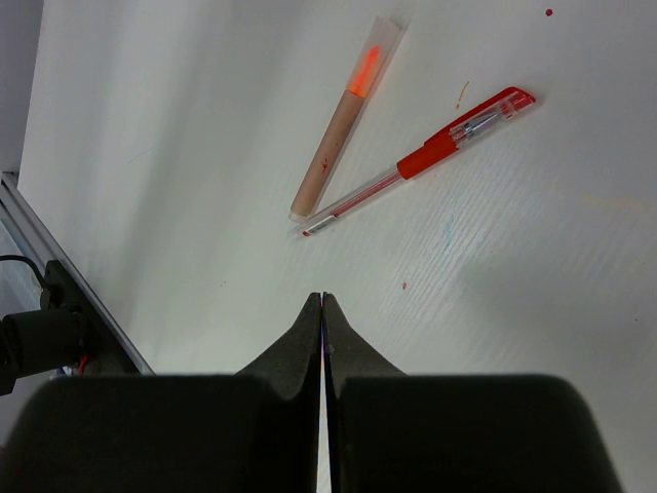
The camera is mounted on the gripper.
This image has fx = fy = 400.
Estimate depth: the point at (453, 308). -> I'd say 19.6 centimeters.
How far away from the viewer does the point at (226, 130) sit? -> Its depth is about 28.7 centimeters.
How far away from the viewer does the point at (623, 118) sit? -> The camera is 15.3 centimeters from the point at (623, 118).
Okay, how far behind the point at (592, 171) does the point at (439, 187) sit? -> It's 3.7 centimeters deeper.
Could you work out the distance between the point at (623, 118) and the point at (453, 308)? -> About 10.5 centimeters, straight-line.
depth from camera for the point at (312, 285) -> I'd estimate 24.7 centimeters.
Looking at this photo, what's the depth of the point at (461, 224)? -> Estimated at 19.2 centimeters.
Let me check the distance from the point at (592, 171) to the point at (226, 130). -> It comes to 22.5 centimeters.
